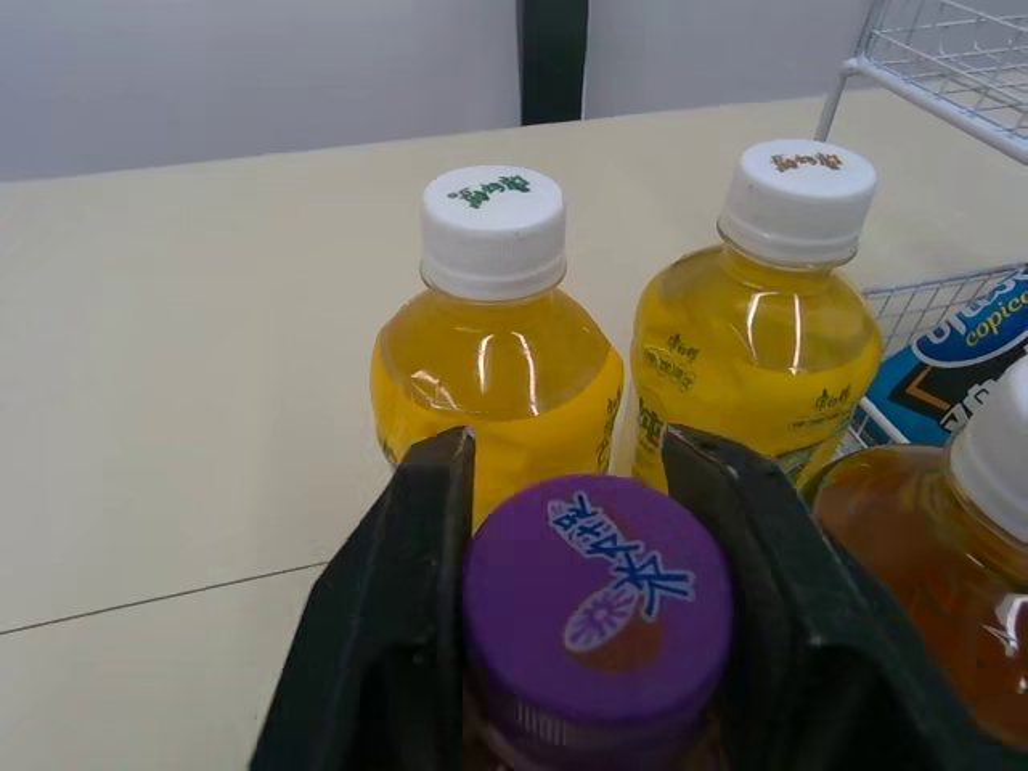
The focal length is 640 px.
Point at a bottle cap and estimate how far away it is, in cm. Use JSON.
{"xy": [800, 193], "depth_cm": 12.9}
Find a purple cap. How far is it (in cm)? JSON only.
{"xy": [598, 590], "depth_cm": 6.8}
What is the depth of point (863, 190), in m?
0.129
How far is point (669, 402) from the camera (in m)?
0.164
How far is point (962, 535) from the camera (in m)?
0.096
